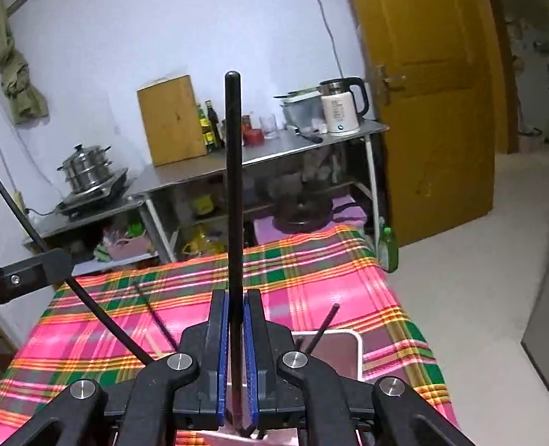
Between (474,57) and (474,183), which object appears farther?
(474,183)

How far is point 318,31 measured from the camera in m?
1.463

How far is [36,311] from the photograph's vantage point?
1210 millimetres

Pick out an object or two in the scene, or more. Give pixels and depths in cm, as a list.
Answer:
- pink holder (339,357): 26.4 cm

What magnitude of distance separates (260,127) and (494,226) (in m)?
1.554

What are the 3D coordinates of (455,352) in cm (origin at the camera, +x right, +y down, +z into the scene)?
(73.9, 50.6, 102.5)

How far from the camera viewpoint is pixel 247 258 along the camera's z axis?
2.139 feet

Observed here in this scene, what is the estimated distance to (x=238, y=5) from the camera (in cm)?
135.6

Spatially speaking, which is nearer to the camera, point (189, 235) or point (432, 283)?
point (432, 283)

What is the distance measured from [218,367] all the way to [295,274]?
50.5cm

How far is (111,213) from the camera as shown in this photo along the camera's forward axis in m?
1.223

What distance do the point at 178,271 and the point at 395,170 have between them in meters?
1.204

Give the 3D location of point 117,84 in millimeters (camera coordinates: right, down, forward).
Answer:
(-830, -762, 1430)

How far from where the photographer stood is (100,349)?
1.524 ft

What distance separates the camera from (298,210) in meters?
1.489

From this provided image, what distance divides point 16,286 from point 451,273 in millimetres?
1673

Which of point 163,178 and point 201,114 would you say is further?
point 201,114

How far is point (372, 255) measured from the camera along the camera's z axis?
0.566 m
